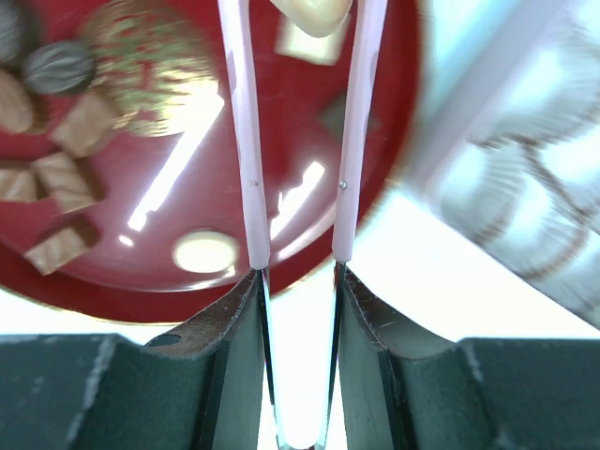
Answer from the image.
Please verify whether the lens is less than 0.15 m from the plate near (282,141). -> No
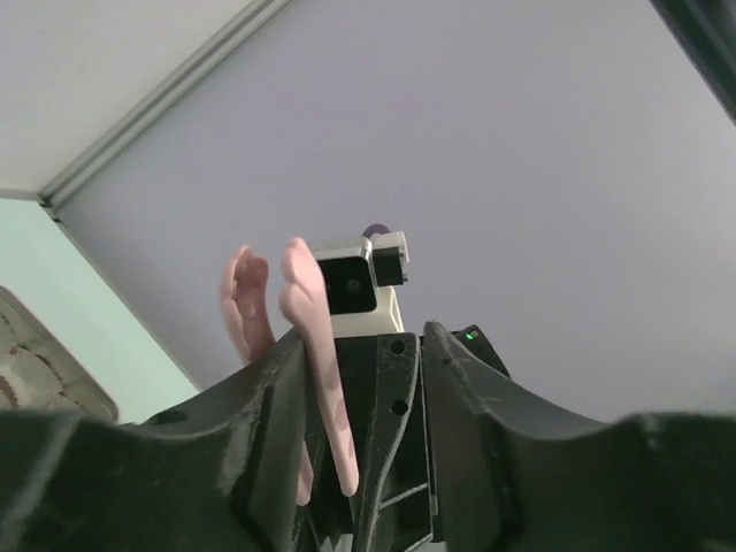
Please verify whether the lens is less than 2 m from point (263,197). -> Yes
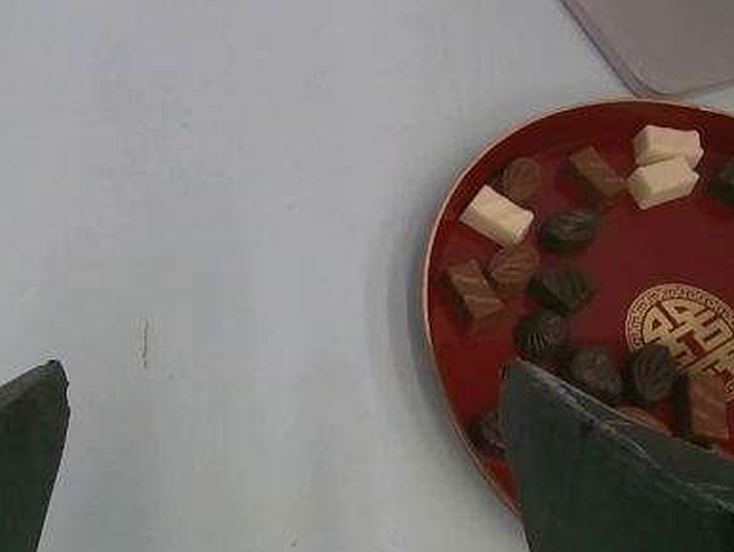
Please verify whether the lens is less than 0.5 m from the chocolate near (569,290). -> Yes
